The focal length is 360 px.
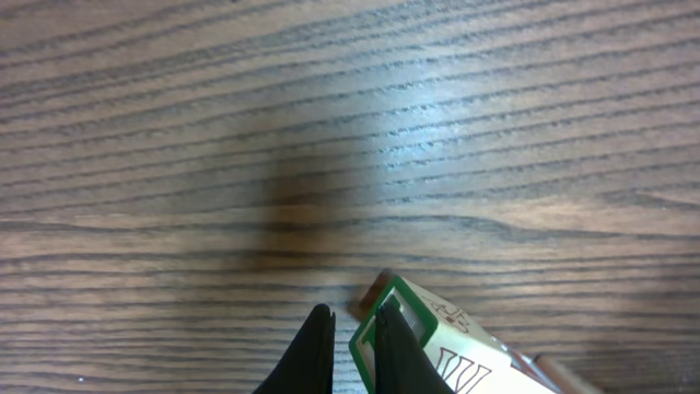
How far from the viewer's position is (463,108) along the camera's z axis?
0.405 ft

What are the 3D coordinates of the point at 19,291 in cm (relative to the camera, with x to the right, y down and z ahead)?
(-11.5, 3.3, 12.2)

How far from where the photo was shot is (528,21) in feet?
0.400

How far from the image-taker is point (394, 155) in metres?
0.124

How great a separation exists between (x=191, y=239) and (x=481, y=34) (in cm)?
12.3

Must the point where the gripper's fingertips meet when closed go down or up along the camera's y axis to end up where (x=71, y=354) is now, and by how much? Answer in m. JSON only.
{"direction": "down", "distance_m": 0.022}

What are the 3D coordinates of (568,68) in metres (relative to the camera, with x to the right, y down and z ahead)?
(0.076, -0.045, 0.124)

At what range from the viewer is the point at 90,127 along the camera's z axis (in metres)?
0.119

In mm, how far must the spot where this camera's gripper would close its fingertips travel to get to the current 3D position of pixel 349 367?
44

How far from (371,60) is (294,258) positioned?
0.073 metres

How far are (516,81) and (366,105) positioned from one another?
5.3cm

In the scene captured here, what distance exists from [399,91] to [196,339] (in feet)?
0.371

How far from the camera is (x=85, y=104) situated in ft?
0.388

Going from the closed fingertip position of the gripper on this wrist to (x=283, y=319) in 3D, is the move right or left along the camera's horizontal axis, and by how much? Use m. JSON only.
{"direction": "left", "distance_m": 0.023}

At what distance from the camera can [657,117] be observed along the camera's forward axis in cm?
12.6

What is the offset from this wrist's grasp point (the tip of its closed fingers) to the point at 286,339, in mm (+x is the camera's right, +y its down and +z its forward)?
(-23, 17, 32)

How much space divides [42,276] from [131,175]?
1.87 inches

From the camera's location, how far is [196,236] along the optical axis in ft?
0.404

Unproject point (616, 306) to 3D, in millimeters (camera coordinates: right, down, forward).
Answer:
(99, 41, 132)

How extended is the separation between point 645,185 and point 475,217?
6.4 cm

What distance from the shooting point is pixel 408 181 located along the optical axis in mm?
125

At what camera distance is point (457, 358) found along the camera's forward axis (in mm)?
88
